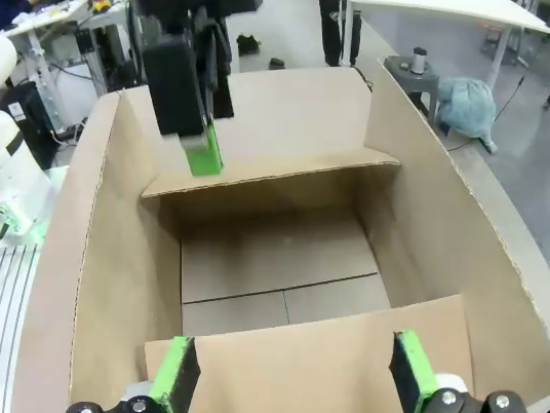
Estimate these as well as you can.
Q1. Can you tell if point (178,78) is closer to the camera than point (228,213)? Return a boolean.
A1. True

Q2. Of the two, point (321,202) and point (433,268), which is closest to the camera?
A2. point (433,268)

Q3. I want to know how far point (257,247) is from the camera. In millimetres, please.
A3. 468

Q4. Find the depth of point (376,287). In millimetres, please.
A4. 408

